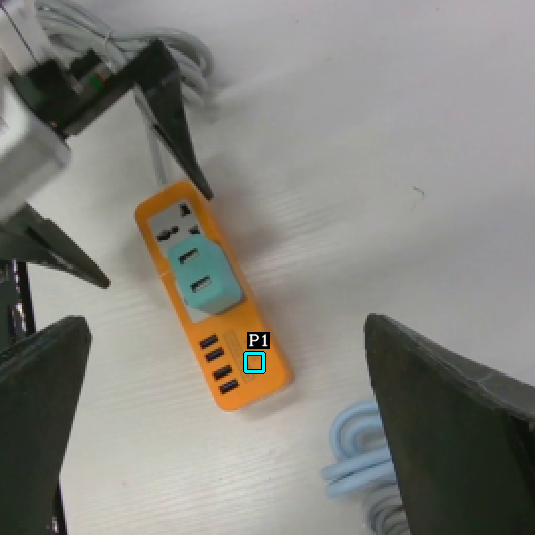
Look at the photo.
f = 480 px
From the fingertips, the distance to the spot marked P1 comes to 16.1 centimetres.
